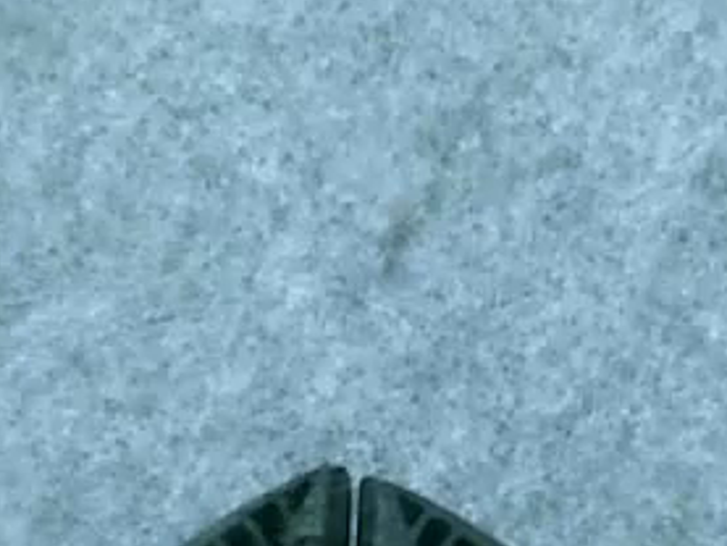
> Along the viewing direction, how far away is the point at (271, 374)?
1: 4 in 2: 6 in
2
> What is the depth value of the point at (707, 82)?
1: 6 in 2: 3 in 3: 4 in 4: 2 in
1
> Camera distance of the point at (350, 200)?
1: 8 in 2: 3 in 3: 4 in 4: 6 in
4
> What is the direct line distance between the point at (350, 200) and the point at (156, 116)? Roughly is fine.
1 in.
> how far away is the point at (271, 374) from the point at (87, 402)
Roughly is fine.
1 in.
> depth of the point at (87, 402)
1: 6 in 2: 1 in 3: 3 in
1
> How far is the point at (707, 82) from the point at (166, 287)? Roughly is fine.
3 in.
